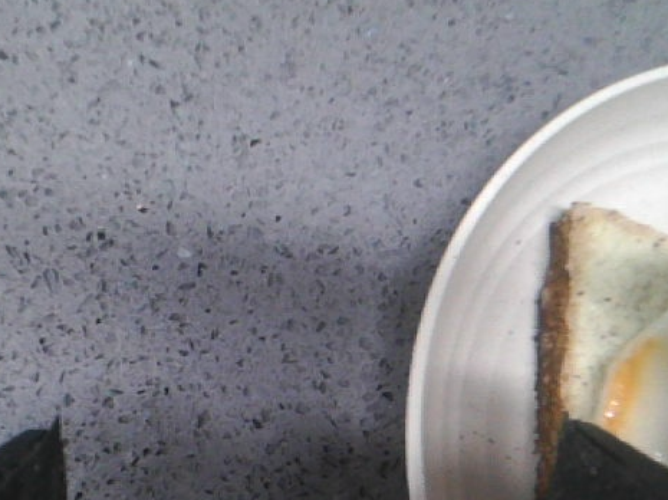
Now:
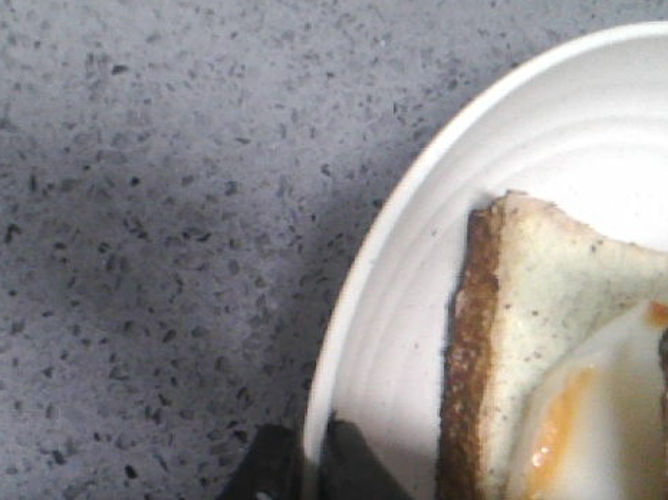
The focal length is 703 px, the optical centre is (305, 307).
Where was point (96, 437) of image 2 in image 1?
[281, 406]
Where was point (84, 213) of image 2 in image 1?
[246, 247]
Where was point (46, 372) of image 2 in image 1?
[239, 363]
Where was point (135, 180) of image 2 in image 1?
[278, 217]
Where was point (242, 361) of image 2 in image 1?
[378, 338]
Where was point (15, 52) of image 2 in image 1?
[184, 145]
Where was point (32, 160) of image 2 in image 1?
[206, 217]
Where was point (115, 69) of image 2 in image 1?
[252, 143]
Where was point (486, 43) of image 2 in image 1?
[531, 62]
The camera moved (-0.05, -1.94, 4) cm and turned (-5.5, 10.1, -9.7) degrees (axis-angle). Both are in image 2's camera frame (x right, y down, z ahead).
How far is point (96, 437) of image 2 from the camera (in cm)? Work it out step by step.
Match in image 1: (281, 406)
Lens distortion: small
Corrected for the turn = (281, 406) rotated by (5.5, -10.1, 9.7) degrees = (145, 323)
Parallax in y = 323 - 437 = -114 px
Pixels from centre = 323 - 307 = 16 px
Depth = (focal length * move down - pixels from centre * move ahead) / parallax = (703 * (-1.94) - 16 * 4) / (-114) = (-1363.82 - 64) / (-114) = -1427.82 / (-114) = 12.5 cm
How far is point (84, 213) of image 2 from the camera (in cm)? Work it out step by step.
Match in image 1: (246, 247)
Lens distortion: small
Corrected for the turn = (246, 247) rotated by (5.5, -10.1, 9.7) degrees = (134, 155)
Parallax in y = 155 - 213 = -58 px
Pixels from centre = 155 - 307 = -152 px
Depth = (focal length * move down - pixels from centre * move ahead) / parallax = (703 * (-1.94) - (-152) * 4) / (-58) = (-1363.82 - (-608)) / (-58) = -755.82 / (-58) = 13.0 cm
